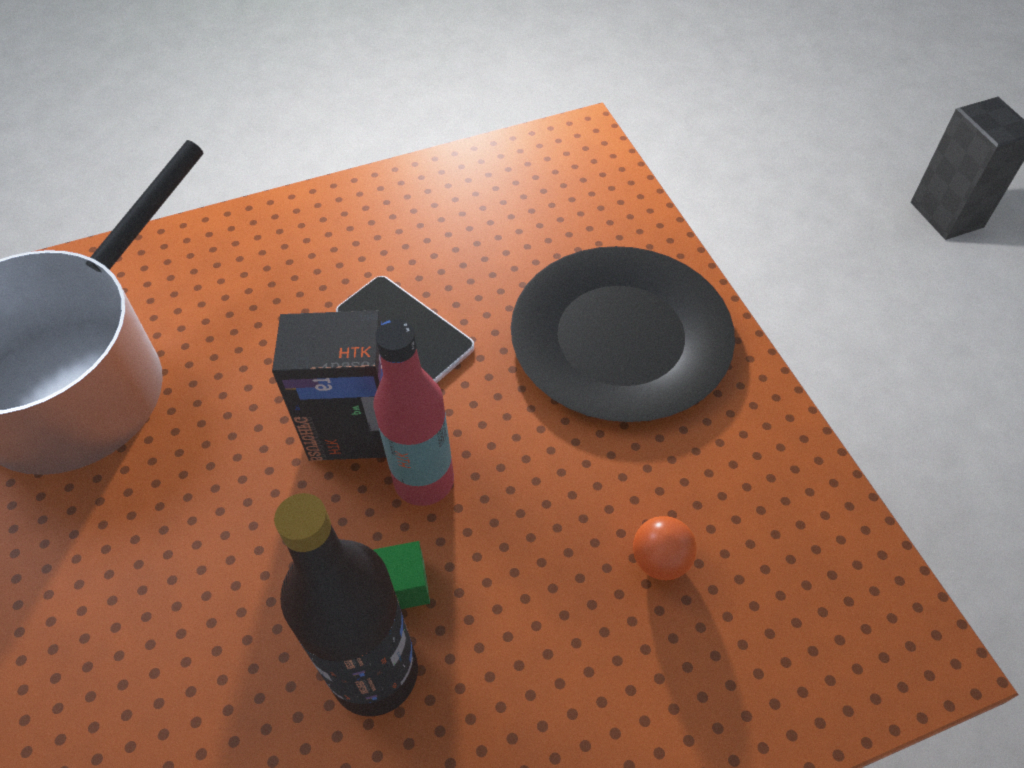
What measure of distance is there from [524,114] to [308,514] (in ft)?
6.016

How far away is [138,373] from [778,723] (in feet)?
2.233

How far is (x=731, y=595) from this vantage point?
791mm

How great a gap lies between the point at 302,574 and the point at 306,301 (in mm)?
509

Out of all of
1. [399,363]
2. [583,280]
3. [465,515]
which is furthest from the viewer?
[583,280]

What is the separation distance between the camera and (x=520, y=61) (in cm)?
230.1

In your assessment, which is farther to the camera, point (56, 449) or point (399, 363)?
point (56, 449)

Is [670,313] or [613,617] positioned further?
[670,313]

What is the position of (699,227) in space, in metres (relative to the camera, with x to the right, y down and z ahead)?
(0.418, -0.349, 1.944)

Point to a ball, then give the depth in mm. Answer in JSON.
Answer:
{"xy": [664, 548], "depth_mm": 760}

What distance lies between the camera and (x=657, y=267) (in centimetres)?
100.3

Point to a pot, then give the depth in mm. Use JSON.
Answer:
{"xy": [68, 337], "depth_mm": 967}

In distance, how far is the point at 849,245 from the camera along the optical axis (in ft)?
6.256

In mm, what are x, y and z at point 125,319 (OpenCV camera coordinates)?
(-374, -62, 843)

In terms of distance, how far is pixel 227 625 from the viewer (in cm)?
78.1

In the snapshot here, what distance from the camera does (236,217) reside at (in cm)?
107.7

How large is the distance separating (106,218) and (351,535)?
148.6cm

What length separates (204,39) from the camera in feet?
7.800

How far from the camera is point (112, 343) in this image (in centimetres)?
82.0
